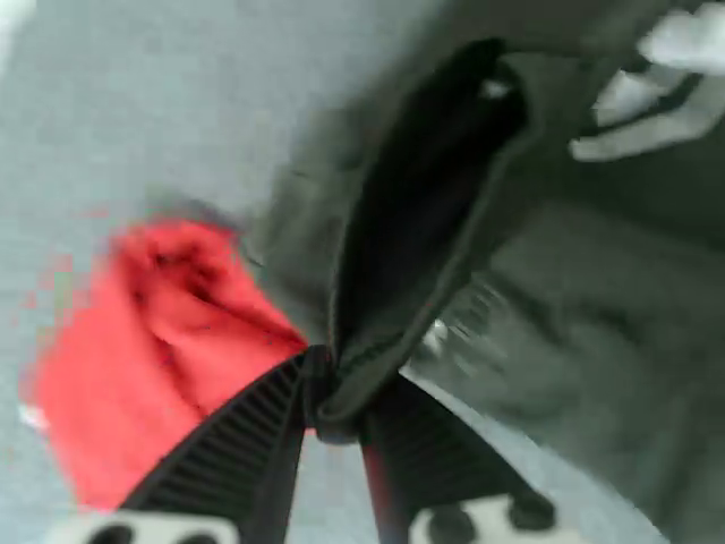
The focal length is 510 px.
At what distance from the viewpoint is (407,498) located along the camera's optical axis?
8.3 cm

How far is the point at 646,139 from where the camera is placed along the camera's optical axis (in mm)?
189

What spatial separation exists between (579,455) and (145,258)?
0.709ft

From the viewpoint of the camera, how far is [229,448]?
94 millimetres

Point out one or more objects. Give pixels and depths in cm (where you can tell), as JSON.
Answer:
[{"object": "red shirt", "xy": [148, 341], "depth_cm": 24.0}, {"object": "olive shirt", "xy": [453, 217]}]

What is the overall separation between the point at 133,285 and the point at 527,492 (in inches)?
8.61

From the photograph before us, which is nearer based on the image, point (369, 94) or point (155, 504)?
point (155, 504)

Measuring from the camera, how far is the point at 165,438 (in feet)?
0.818

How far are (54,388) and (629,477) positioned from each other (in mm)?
297

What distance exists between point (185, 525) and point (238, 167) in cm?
21.7

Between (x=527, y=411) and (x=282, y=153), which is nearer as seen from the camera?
(x=527, y=411)

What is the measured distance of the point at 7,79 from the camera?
1.034 ft

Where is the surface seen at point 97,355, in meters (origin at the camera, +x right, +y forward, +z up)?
(-0.136, 0.267, -0.042)

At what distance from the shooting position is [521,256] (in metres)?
0.205

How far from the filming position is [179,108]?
275mm

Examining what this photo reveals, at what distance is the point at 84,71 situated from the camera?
0.294 metres

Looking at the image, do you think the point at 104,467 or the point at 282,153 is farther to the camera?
the point at 104,467

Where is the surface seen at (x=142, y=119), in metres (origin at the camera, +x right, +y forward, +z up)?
(-0.121, 0.284, 0.085)
